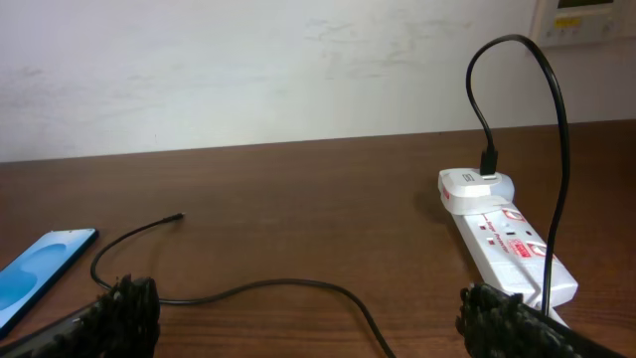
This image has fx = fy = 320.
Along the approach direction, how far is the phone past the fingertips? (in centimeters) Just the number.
20.8
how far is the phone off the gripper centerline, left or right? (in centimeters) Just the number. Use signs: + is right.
-31.6
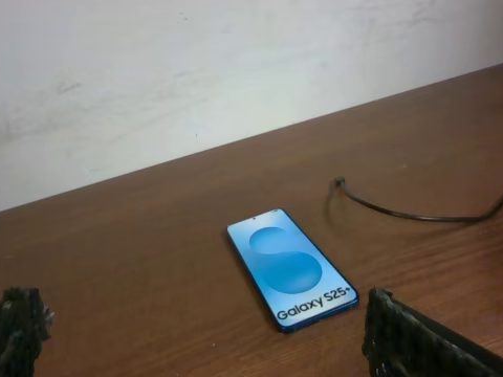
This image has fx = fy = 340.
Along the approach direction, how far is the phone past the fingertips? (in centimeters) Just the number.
16.0
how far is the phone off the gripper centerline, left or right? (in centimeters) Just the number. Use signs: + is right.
8.6
